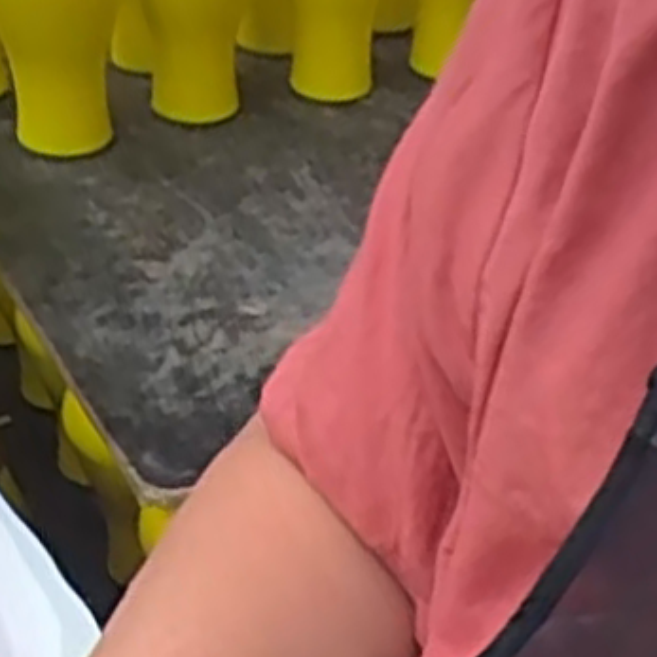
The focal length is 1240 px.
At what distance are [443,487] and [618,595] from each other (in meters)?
0.086

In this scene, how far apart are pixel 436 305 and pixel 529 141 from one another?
43 millimetres

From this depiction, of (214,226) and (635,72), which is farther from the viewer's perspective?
(214,226)

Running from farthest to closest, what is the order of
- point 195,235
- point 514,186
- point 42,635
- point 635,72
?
1. point 195,235
2. point 42,635
3. point 514,186
4. point 635,72

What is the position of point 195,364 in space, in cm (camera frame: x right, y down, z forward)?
(-7.8, 2.2, 73.9)

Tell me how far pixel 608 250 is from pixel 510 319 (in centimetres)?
2.7

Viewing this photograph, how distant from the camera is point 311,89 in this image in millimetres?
1137

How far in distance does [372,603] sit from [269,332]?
433 millimetres

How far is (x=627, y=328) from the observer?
0.788 ft

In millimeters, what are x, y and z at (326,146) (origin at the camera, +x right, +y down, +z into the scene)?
(-1, -146, 1012)

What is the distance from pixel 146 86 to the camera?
1.157m

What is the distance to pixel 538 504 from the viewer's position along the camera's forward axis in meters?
0.262

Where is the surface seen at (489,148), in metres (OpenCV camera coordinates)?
(0.034, -0.038, 0.261)

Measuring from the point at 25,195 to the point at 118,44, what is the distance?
17.2 centimetres

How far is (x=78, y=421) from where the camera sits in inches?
31.83

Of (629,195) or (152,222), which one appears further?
(152,222)

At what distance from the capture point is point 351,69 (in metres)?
1.143

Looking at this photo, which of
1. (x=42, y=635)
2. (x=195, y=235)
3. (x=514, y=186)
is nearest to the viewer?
(x=514, y=186)

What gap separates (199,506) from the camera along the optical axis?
36.5cm

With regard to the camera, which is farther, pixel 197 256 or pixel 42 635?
pixel 197 256

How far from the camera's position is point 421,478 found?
31.7cm

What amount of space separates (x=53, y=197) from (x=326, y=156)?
0.700 feet

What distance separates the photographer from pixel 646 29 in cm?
22.8
